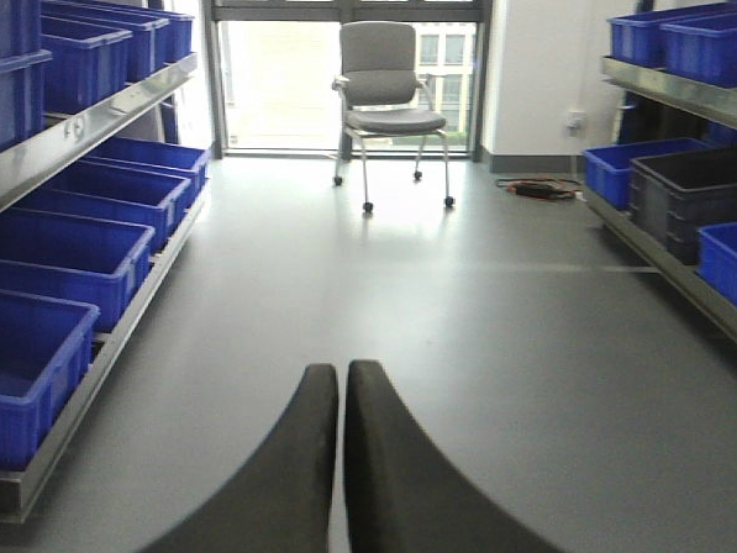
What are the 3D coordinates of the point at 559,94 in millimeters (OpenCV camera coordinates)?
(1097, -1049, 3531)

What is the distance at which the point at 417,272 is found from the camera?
2.42 metres

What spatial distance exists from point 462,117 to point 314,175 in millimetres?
1137

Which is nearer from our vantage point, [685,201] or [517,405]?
[517,405]

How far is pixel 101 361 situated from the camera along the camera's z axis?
4.752ft

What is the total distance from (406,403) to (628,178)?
4.490 ft

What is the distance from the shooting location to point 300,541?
2.50 inches

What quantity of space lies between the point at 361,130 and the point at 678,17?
56.96 inches

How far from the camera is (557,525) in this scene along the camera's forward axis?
1320 millimetres

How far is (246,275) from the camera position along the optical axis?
237.1 centimetres

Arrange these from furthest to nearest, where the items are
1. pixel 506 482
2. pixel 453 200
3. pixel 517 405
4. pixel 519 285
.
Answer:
pixel 453 200
pixel 519 285
pixel 517 405
pixel 506 482

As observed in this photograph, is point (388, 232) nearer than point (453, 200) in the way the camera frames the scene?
Yes

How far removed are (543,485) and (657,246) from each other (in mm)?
1105

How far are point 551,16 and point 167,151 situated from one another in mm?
2224

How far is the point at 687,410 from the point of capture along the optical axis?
166.5 cm

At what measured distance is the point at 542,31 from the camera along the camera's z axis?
3406 millimetres

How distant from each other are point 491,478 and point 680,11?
1.91 m

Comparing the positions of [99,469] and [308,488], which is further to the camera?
[99,469]

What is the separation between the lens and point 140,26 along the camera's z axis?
5.634ft

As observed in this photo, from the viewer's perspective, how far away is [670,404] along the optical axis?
1.69m

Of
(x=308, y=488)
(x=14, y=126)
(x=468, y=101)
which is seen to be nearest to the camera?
(x=308, y=488)

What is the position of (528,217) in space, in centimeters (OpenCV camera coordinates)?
(77.3, -28.5, 297.6)

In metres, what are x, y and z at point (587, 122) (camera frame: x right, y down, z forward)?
(1.267, -0.895, 3.584)
